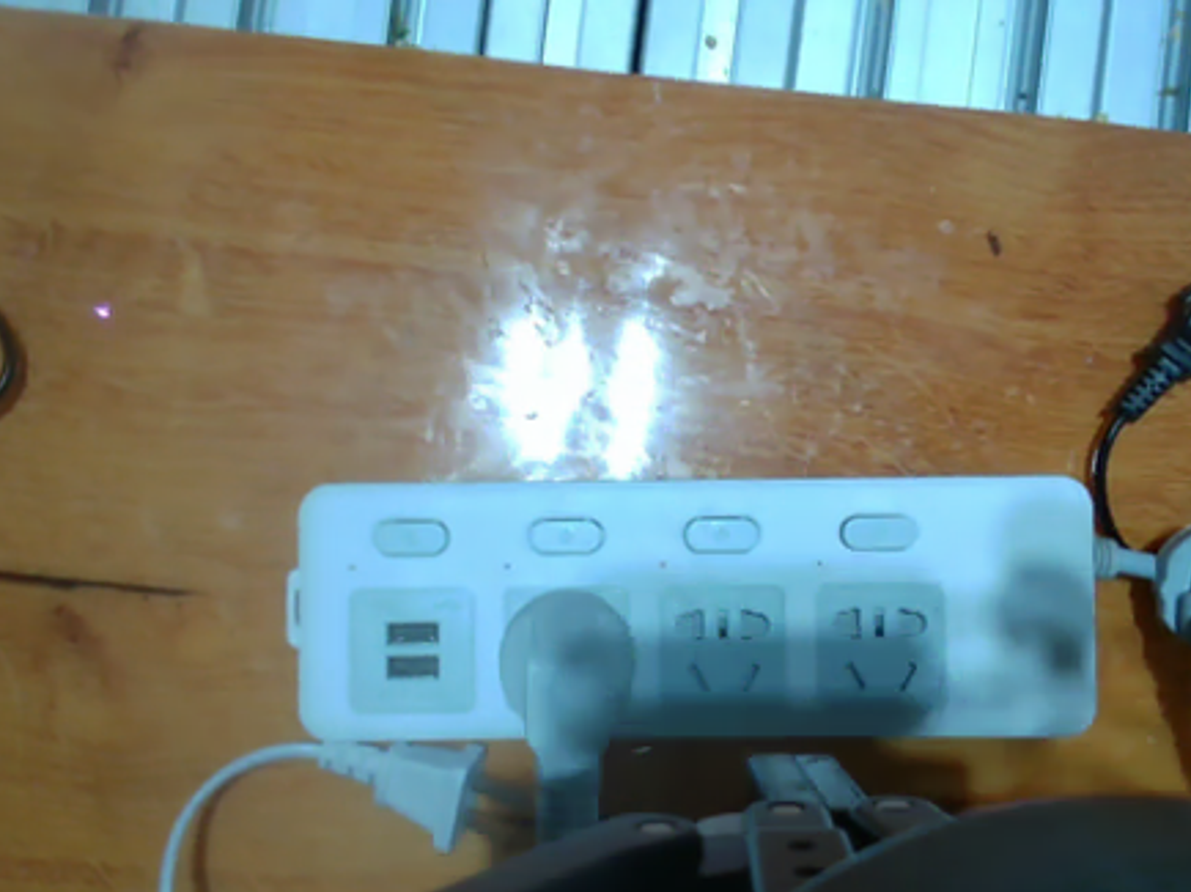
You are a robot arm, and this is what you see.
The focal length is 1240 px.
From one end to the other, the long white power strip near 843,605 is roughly 217 millimetres.
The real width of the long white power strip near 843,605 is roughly 68 millimetres.
